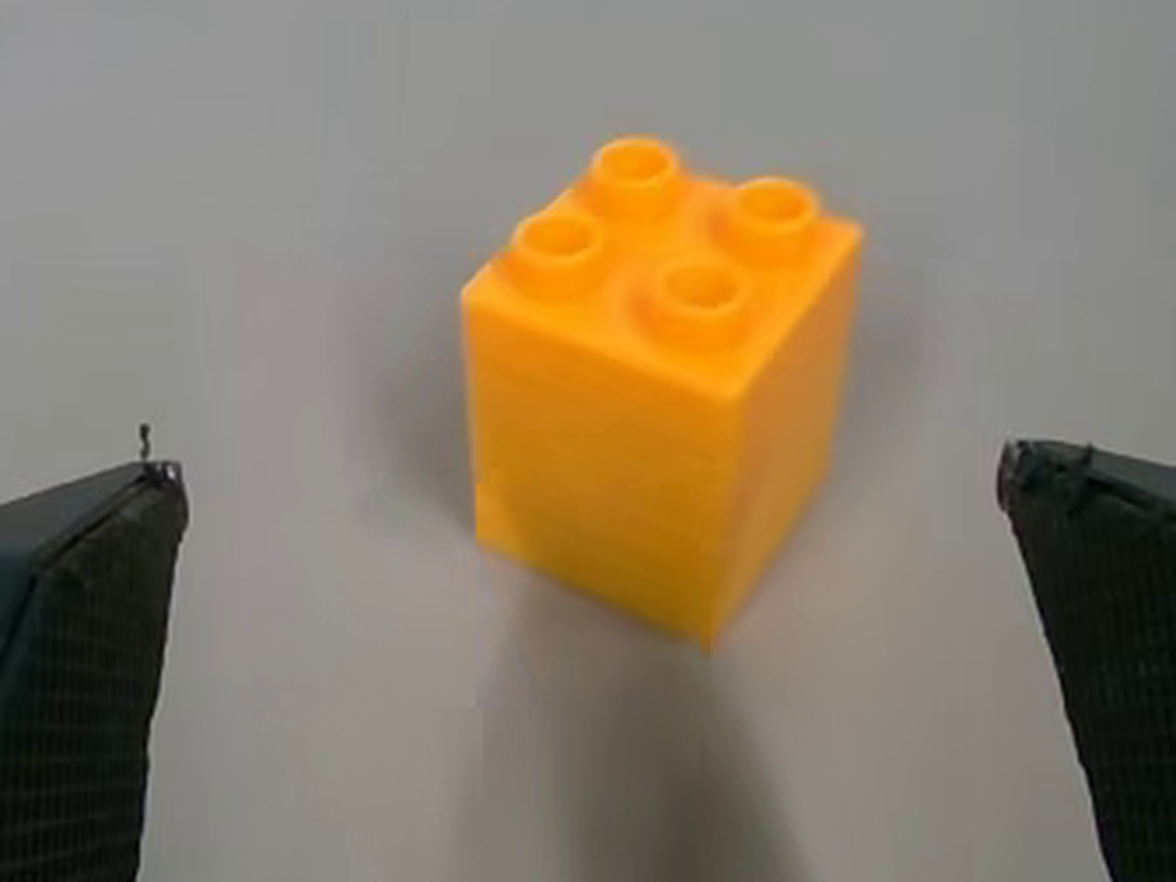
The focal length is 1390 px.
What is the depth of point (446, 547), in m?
0.168
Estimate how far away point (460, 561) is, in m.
0.166
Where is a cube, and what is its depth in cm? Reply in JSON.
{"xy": [659, 386], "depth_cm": 13.9}
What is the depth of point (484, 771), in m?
0.145
